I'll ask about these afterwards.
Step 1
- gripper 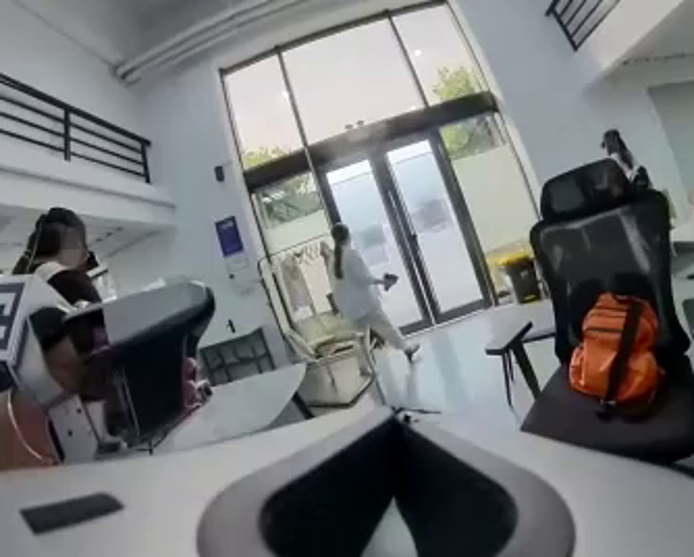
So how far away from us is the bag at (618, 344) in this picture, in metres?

approx. 0.77 m

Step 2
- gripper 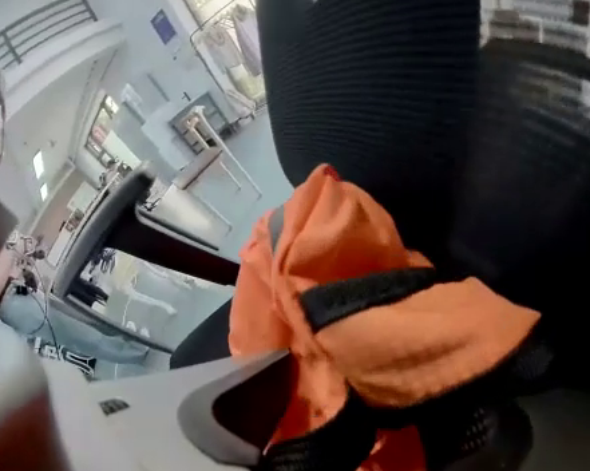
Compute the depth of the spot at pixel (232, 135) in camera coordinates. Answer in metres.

approx. 3.00 m

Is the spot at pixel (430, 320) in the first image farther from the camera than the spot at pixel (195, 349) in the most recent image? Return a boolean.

true

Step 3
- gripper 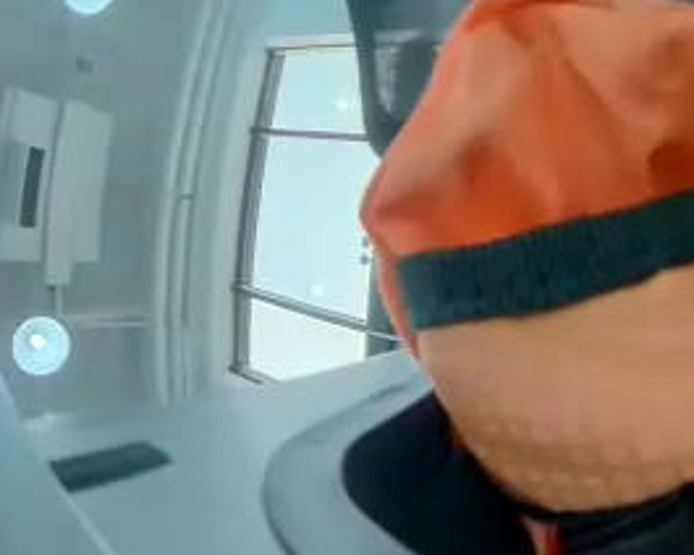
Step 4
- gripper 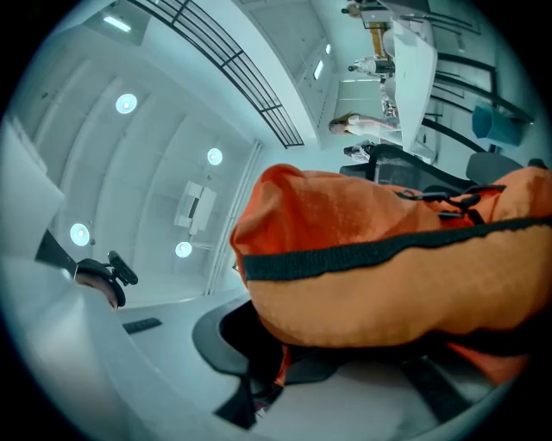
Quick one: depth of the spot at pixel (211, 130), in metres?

approx. 4.19 m

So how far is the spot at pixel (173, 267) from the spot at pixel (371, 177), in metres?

approx. 6.16 m

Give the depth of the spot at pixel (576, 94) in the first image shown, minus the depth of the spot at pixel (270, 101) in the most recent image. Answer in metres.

0.50 m

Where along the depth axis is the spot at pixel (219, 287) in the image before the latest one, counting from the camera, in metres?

approx. 4.62 m

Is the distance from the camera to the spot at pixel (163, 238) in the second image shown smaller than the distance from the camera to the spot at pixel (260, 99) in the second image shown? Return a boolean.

true

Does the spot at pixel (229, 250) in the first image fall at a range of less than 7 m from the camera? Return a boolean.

true

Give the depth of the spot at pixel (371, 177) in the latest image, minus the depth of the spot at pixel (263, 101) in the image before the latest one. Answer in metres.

-3.84 m

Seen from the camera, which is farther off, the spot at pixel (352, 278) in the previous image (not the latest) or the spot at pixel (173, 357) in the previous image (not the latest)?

the spot at pixel (173, 357) in the previous image (not the latest)

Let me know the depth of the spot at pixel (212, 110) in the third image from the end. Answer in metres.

approx. 2.96 m

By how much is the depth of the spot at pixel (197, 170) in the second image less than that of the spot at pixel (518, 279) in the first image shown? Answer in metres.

2.26 m

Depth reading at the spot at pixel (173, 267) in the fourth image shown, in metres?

approx. 4.17 m

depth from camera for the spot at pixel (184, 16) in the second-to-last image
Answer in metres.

approx. 3.78 m

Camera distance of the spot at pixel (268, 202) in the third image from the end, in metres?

approx. 1.44 m

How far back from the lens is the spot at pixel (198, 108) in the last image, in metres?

approx. 3.08 m

